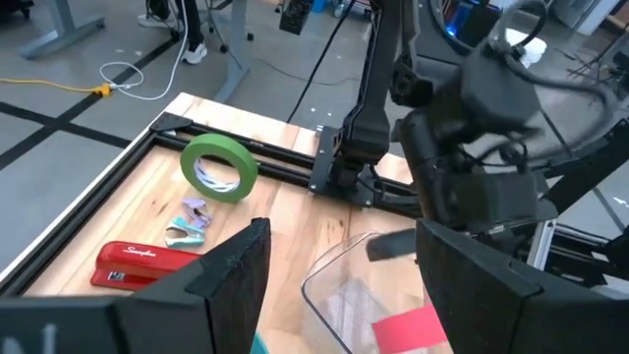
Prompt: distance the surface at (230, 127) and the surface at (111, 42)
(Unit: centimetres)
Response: 234.3 centimetres

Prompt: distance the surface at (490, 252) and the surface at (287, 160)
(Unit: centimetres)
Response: 57.6 centimetres

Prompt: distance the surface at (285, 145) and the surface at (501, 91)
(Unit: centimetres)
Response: 48.9 centimetres

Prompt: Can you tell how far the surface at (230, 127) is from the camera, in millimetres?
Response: 682 millimetres

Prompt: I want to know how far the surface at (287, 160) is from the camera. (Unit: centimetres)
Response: 64.3 centimetres

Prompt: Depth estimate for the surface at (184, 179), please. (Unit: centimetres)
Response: 56.0 centimetres

